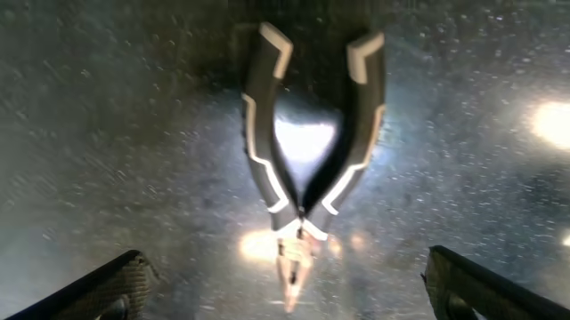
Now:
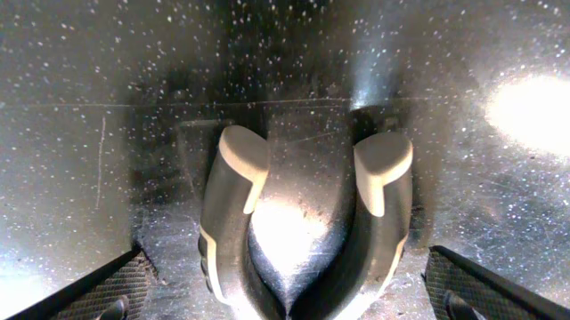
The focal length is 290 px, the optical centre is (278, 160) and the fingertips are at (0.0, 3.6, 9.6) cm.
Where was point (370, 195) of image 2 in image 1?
[355, 67]
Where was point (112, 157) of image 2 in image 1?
[187, 52]
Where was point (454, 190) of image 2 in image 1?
[420, 87]
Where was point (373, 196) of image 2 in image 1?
[357, 66]
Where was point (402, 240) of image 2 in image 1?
[381, 105]
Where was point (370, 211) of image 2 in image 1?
[357, 80]
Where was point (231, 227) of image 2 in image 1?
[265, 87]
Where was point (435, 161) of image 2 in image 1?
[404, 61]
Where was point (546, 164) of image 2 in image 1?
[486, 66]
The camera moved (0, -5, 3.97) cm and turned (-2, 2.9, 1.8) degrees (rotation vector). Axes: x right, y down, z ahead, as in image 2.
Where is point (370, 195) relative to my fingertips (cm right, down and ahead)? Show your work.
Same point in image 1: (355, 67)
Lens distortion: small
With the camera's turn undone = (355, 67) rotated by (2, -2.9, -1.8) degrees = (337, 55)
Shift in y = 55 − 195 = -140 px
Pixels from centre = 55 − 160 = -105 px
Depth = (focal length × move down − pixels from centre × move ahead) / shift = (290 × (-5) − (-105) × 3.97) / (-140) = (-1450 − (-416.85)) / (-140) = -1033.15 / (-140) = 7.4 cm
Right of the camera = (x − centre x) × depth / focal length = (370 − 278) × 7.4 / 290 = 2.3 cm
Down from the camera = (y − centre y) × depth / focal length = (195 − 160) × 7.4 / 290 = 0.9 cm
From the fingertips = (right, down, depth) − fingertips = (2.3, 0.9, 7.4) − (0.0, 3.6, 9.6) = (2.3, -2.7, -2.2) cm
Is that point where the fingertips would close? no
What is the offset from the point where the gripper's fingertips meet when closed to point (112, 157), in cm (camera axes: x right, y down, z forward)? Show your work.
Same point in image 1: (187, 52)
Lens distortion: small
With the camera's turn undone = (187, 52) rotated by (2, -2.9, -1.8) degrees = (166, 42)
Shift in y = 42 − 157 = -115 px
Pixels from centre = 42 − 160 = -118 px
Depth = (focal length × move down − pixels from centre × move ahead) / shift = (290 × (-5) − (-118) × 3.97) / (-115) = (-1450 − (-468.46)) / (-115) = -981.54 / (-115) = 8.5 cm
Right of the camera = (x − centre x) × depth / focal length = (112 − 278) × 8.5 / 290 = -4.9 cm
Down from the camera = (y − centre y) × depth / focal length = (157 − 160) × 8.5 / 290 = -0.1 cm
From the fingertips = (right, down, depth) − fingertips = (-4.9, -0.1, 8.5) − (0.0, 3.6, 9.6) = (-4.9, -3.7, -1.1) cm
Is that point where the fingertips would close? no
